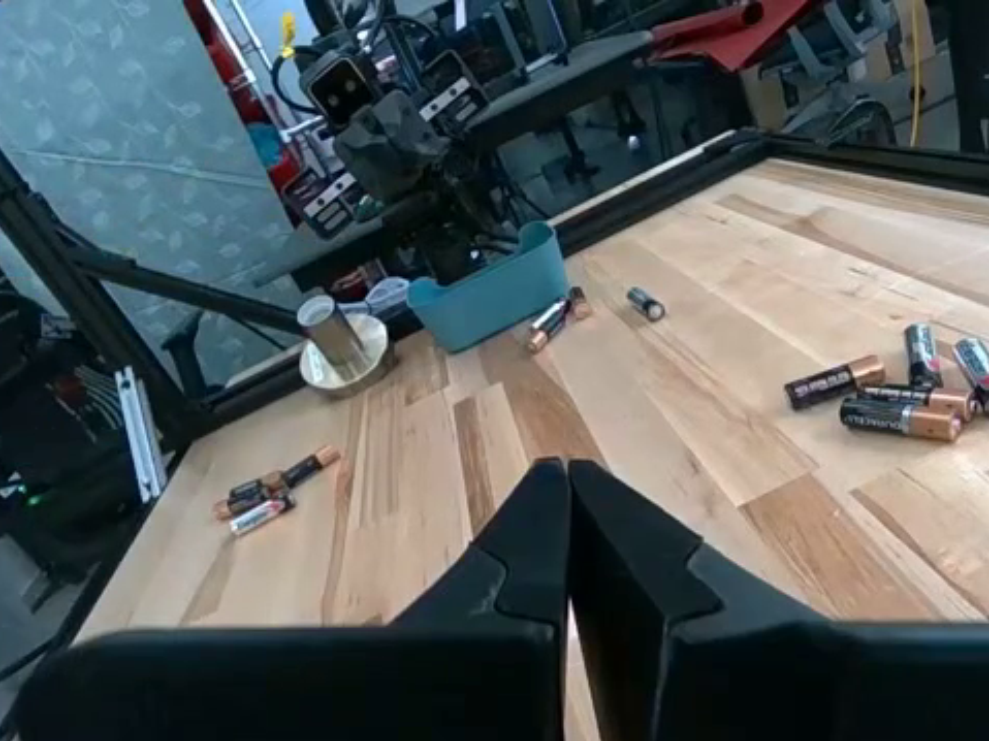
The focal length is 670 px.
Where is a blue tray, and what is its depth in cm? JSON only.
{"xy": [467, 310], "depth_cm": 61.5}
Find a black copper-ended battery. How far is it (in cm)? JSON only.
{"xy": [921, 351], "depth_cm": 34.1}
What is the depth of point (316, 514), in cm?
48.5
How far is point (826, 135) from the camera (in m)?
0.645
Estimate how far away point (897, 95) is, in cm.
312.8
